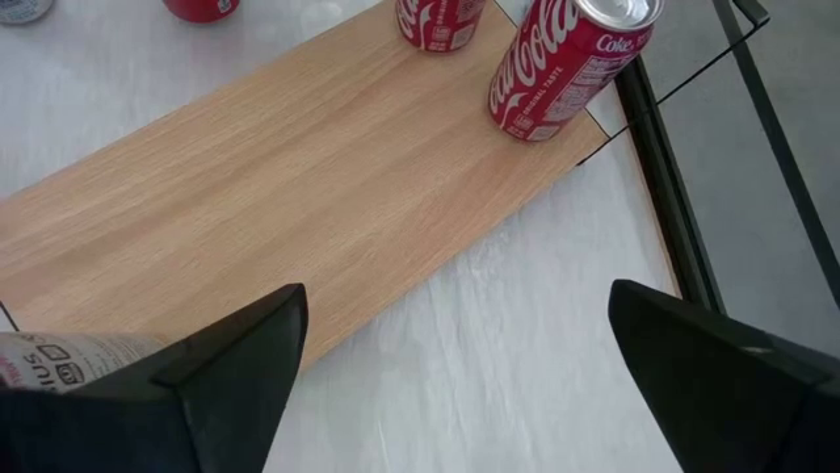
**need to line up on the red cola can at (582, 37), how much each way
Options: 0.08m right, 0.08m down | 0.08m right, 0.08m up | 0.08m left, 0.08m up | 0.08m left, 0.08m down**
0.08m right, 0.08m up

**Along the approach direction, how far must the gripper still advance to reach the red cola can at (582, 37)?
Options: 0.15m | 0.31m**
0.15m

